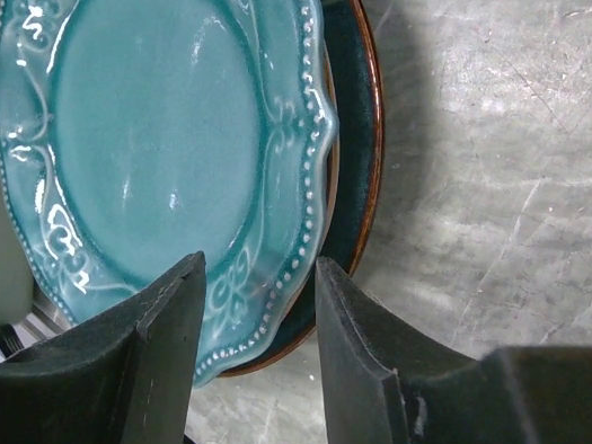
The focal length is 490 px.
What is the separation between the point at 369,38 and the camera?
0.143m

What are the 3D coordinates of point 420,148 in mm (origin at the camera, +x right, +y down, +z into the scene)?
(42, -26, 169)

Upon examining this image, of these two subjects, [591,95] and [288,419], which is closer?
[591,95]

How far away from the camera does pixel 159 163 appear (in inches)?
7.92

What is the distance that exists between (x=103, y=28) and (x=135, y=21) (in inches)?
0.84

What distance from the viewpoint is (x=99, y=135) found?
22.1 cm

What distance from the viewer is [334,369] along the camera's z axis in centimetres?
9.5

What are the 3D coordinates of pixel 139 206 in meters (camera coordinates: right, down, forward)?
(-0.069, -0.007, 0.213)

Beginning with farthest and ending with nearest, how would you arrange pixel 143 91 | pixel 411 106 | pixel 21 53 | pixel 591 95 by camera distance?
pixel 21 53 > pixel 143 91 > pixel 411 106 > pixel 591 95

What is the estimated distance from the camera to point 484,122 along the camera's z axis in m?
0.156

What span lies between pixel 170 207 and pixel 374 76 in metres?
0.102

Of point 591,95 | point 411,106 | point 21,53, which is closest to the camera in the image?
point 591,95

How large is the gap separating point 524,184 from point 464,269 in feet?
0.114

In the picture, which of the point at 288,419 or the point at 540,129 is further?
the point at 288,419

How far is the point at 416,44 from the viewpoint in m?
0.164

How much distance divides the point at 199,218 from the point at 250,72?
0.201 feet

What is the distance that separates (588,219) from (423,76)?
2.63 inches

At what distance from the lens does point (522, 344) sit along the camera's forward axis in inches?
6.34

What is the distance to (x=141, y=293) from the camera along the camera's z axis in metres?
0.109

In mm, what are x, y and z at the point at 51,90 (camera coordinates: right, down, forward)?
(-119, -64, 231)

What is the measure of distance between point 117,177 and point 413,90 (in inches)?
5.26

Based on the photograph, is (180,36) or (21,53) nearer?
(180,36)

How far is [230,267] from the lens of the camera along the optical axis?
183 millimetres
